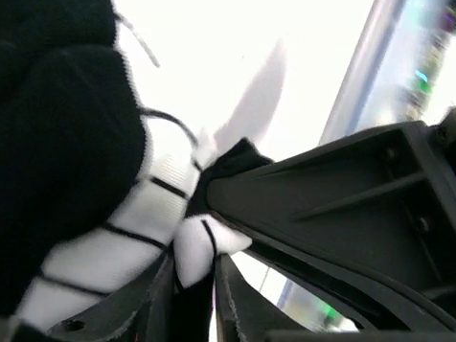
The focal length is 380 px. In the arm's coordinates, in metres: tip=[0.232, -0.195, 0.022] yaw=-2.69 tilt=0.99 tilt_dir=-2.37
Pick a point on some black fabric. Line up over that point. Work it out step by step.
Black fabric: at (26, 140)
Where the gripper would land: (196, 258)
Offset right in the picture: about -0.052 m
Offset up in the picture: about 0.069 m
Picture right, in the arm's axes = (cos(yaw), sin(yaw)) = (cos(-2.69), sin(-2.69)) = (-0.900, -0.436)
Picture up, in the arm's axes = (-sin(yaw), cos(yaw)) = (0.436, -0.900)
Move = offset right * picture right + offset up * picture up = -0.052 * (-0.900, -0.436) + 0.069 * (0.436, -0.900) = (0.077, -0.039) m
Target = tip + move = (0.232, -0.195) + (0.077, -0.039) = (0.309, -0.234) m
Length of the move = sqrt(0.077^2 + (-0.039)^2) = 0.086 m
Lined up to begin with (within 0.02 m)? 0.086 >= 0.02, so no
